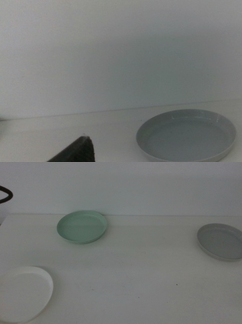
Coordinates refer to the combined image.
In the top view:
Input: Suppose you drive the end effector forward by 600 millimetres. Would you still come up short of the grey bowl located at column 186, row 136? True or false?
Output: false
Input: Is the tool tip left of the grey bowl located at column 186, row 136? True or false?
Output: true
